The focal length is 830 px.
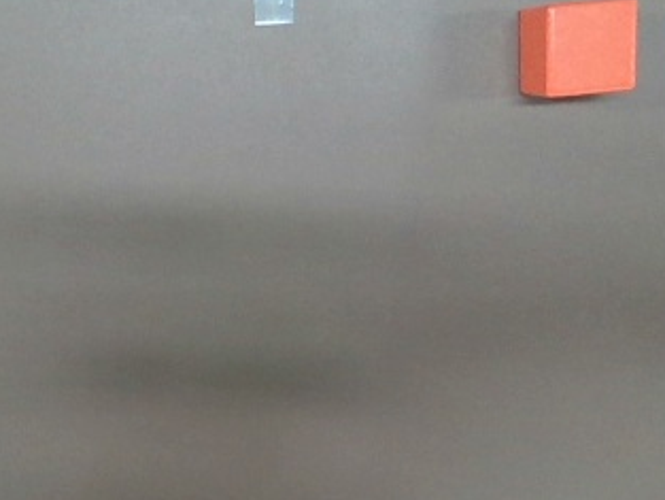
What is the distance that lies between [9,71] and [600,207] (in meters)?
0.380

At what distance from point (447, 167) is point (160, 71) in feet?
0.616

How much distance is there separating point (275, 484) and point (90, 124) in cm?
27.2

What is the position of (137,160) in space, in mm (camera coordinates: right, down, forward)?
(-123, -56, 511)

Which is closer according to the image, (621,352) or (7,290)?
(7,290)

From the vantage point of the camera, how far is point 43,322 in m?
0.525

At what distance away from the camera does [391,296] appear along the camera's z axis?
546mm

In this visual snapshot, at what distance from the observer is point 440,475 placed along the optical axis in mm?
576

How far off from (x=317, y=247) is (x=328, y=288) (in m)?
0.028

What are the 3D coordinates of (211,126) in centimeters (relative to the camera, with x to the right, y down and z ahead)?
(-7.6, -7.6, 51.1)

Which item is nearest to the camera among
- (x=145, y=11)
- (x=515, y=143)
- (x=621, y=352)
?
(x=145, y=11)

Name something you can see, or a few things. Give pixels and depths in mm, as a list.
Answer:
- orange-red cube (581, 52): 478 mm

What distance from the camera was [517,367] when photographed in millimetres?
565

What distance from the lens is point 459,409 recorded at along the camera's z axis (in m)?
0.567

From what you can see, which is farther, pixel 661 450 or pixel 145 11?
pixel 661 450

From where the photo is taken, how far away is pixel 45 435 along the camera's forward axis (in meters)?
0.541

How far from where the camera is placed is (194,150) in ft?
1.683

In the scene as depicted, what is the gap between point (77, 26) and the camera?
0.491 m
